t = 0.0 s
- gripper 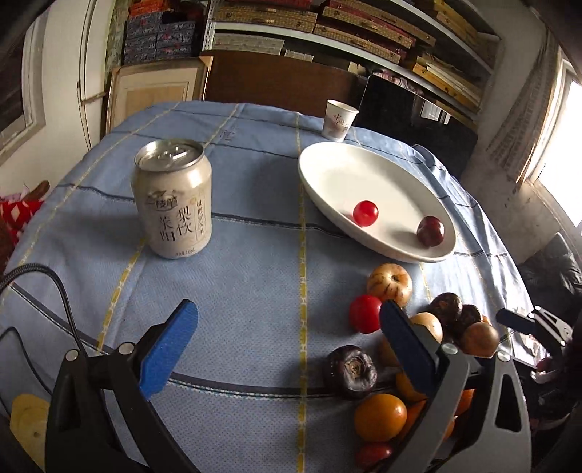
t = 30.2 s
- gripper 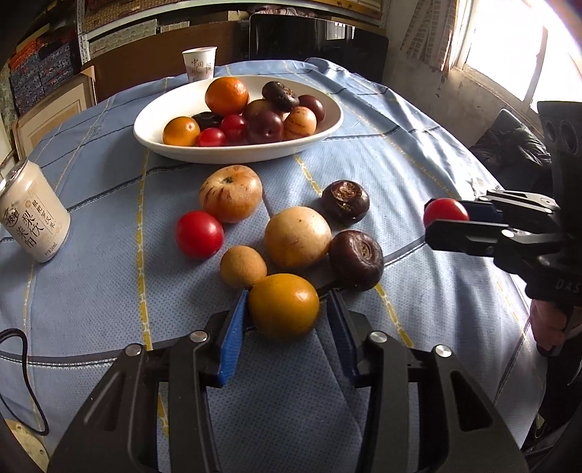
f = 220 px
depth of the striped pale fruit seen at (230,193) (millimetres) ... 139
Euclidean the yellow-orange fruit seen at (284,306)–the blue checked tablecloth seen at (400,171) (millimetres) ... 221
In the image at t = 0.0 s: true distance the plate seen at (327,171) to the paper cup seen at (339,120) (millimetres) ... 185
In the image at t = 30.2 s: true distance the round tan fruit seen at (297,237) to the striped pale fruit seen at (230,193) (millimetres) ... 52
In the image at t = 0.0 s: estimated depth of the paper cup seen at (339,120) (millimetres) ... 420
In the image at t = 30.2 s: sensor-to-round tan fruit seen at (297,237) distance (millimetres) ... 131
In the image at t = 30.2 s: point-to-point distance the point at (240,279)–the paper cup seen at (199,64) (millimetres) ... 443
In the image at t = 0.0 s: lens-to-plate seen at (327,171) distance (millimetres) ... 324
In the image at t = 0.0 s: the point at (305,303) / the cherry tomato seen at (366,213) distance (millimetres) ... 124
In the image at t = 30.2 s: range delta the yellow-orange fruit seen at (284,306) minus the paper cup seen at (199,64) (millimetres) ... -215
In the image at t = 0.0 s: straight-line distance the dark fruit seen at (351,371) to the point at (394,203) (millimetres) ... 274
